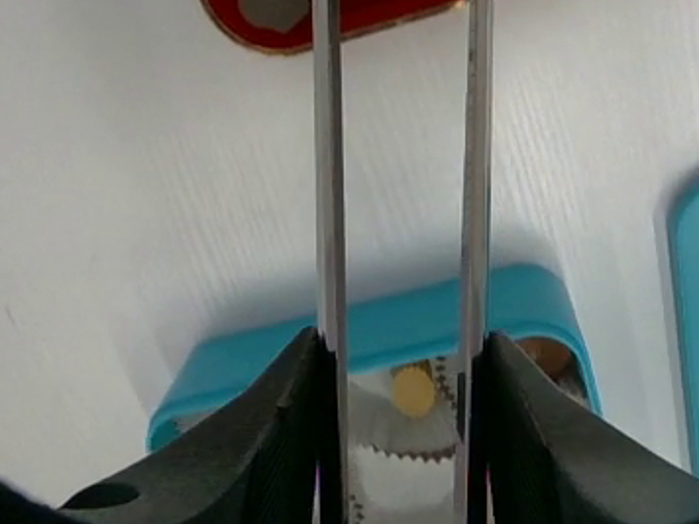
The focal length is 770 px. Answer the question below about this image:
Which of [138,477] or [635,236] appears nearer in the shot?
[138,477]

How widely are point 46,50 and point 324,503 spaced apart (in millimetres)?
261

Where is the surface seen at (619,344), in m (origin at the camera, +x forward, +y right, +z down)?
(0.342, 0.123, 0.038)

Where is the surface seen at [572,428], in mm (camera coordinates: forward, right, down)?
(96, 28, 21)

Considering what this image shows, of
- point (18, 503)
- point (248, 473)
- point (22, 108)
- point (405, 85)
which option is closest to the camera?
point (18, 503)

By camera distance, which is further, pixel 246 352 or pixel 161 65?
pixel 246 352

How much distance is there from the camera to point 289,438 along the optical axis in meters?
0.104

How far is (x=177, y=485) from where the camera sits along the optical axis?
0.262ft

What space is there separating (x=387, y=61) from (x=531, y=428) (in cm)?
23.3

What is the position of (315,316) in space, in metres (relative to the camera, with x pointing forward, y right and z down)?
(0.354, -0.015, 0.025)

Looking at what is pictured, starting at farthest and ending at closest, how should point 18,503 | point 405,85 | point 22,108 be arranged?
point 22,108, point 405,85, point 18,503

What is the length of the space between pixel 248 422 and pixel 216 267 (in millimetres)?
257

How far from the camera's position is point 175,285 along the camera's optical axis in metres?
0.359

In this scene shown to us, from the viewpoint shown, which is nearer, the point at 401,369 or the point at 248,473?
the point at 248,473

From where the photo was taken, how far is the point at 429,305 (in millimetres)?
326

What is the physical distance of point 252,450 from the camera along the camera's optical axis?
0.091m

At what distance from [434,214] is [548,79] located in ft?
0.241

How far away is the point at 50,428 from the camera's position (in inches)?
15.70

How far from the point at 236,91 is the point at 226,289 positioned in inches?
3.55

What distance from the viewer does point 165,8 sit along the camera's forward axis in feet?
1.018

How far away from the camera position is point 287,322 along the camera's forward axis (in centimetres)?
35.7

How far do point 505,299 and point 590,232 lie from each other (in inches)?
2.04

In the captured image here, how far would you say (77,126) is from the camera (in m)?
0.334
